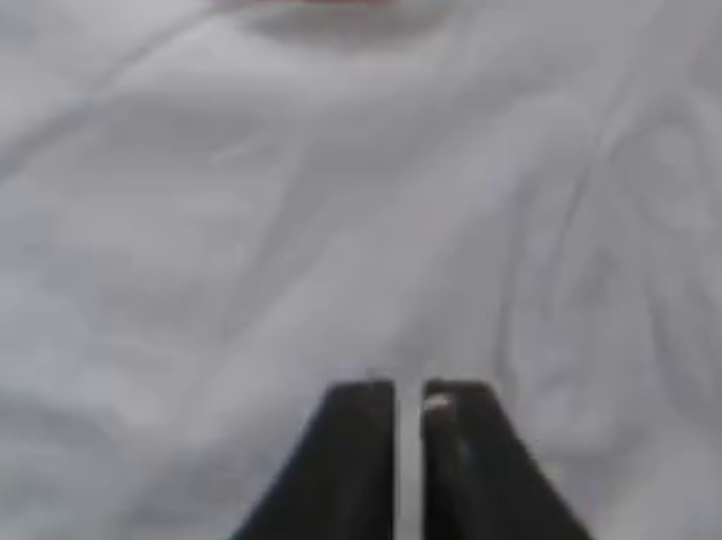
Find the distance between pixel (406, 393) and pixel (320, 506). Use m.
0.176 meters
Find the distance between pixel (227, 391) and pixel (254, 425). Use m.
0.009 meters
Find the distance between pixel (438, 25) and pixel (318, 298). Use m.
0.064 meters
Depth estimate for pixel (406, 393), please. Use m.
0.267 meters
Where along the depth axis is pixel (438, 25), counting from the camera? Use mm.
257 millimeters
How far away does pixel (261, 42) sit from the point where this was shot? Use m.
0.254 meters
